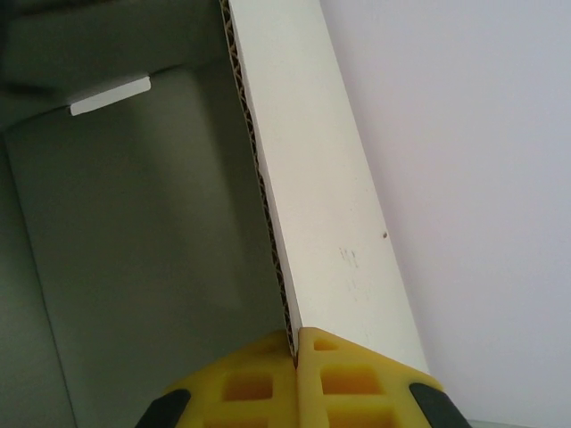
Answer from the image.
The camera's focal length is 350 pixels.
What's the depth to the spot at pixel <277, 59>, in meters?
0.324 meters.
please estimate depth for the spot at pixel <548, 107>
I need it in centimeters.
35.3 centimeters.
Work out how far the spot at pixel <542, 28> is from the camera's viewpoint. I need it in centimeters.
33.6 centimeters.
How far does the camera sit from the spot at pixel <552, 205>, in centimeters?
37.9 centimeters.
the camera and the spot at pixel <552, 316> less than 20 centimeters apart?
No.
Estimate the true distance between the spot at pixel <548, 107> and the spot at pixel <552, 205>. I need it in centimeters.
10.6 centimeters.
